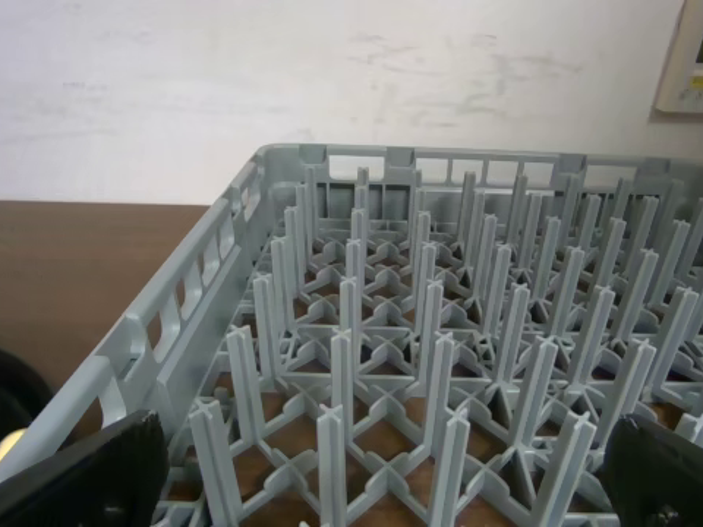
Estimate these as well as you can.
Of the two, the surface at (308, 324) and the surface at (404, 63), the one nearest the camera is the surface at (308, 324).
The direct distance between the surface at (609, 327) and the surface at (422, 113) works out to 13 in.
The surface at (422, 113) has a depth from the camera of 22 in.
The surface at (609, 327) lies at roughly 16 in from the camera.
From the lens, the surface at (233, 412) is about 13 in away.
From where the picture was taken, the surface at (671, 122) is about 22 in away.
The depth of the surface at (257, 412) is 12 in.
